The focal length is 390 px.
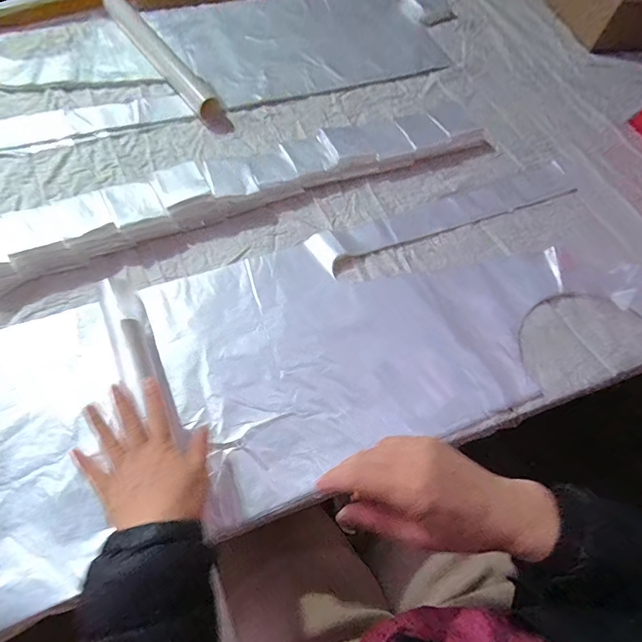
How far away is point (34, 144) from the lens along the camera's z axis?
1.902ft

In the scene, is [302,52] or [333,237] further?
[302,52]

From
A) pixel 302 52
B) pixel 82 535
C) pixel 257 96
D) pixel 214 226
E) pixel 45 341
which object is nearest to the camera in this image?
pixel 82 535

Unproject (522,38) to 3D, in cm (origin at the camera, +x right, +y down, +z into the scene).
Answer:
(36.9, -51.9, 83.4)

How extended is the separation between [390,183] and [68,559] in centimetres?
62.2

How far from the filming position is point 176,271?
0.507 metres

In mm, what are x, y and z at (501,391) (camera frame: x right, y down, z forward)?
(211, 88, 480)

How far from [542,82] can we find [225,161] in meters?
0.594

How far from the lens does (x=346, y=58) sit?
0.760 m

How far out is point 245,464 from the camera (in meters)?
0.398

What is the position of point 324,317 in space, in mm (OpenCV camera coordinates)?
(2, -1, 500)

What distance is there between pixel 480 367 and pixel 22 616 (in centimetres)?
53.7

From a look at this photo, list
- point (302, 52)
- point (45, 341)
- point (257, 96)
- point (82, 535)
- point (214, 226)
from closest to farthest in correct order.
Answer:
point (82, 535), point (45, 341), point (214, 226), point (257, 96), point (302, 52)

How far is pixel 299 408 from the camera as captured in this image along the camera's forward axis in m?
0.439

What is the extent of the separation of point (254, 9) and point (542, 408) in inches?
34.15

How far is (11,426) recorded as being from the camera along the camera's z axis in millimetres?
377

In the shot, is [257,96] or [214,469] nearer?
[214,469]

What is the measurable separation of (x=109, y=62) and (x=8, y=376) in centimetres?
57.5

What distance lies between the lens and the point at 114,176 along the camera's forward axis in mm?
567

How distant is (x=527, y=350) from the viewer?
0.514 m

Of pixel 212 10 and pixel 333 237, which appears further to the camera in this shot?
pixel 212 10

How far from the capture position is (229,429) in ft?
1.357

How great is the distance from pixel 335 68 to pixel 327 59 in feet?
0.085
